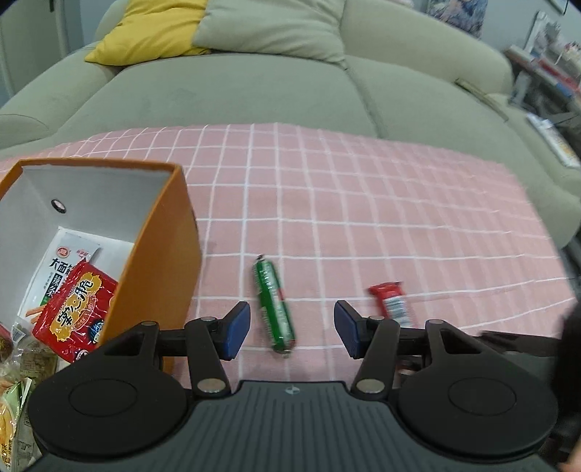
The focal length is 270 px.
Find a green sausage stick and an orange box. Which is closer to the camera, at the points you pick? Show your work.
Green sausage stick: pixel (275, 305), depth ≈ 22.0 cm
Orange box: pixel (159, 254), depth ≈ 15.5 cm
Compare the depths: 15.5 < 22.0
Answer: orange box
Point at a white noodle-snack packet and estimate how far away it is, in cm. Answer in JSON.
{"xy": [62, 264], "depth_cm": 21.3}
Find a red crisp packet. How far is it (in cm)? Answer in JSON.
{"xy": [72, 312], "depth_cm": 15.1}
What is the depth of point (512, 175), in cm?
49.0
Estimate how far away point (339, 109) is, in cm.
50.2
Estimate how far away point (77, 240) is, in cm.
23.4
